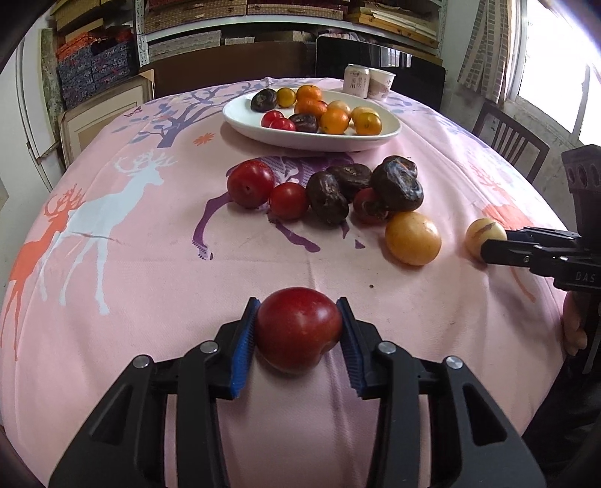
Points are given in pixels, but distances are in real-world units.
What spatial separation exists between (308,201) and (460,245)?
0.140 meters

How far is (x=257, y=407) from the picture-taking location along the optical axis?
0.304 feet

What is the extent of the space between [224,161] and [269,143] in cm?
5.4

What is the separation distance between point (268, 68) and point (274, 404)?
1.340 meters

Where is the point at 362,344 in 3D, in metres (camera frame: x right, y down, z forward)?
(0.025, 0.037, 0.080)

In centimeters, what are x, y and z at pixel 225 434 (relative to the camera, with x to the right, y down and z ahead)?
(-3.5, 9.1, 8.1)

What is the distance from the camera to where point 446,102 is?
1203mm

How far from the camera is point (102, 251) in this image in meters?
0.143

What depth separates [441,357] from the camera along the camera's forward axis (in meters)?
0.107

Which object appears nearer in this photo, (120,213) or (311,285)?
(311,285)

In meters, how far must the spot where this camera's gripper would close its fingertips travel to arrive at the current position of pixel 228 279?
0.047

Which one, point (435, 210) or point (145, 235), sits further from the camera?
point (435, 210)

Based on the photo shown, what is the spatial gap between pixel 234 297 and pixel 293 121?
0.221 metres

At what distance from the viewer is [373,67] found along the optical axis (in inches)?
79.25

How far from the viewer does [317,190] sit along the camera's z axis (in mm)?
154

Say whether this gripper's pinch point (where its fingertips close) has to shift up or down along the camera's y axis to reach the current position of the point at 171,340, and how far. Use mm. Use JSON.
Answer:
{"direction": "down", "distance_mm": 18}

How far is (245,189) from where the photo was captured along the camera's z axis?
0.554 feet

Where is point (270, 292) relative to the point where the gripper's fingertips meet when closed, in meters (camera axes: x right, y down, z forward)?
(-0.016, -0.008, 0.008)

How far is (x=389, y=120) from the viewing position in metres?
0.293

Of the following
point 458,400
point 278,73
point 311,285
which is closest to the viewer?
point 458,400

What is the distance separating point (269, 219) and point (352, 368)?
0.130 metres

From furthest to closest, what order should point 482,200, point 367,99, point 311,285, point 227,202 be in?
point 367,99 → point 482,200 → point 227,202 → point 311,285

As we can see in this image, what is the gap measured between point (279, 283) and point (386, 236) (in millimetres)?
83

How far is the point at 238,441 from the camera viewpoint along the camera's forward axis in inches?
3.12

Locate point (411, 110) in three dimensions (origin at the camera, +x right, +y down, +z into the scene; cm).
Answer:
(28.1, -33.7, 44.3)

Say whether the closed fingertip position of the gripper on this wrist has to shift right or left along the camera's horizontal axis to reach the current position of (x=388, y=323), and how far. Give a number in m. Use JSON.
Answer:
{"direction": "right", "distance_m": 0.055}

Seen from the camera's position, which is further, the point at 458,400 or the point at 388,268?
the point at 388,268
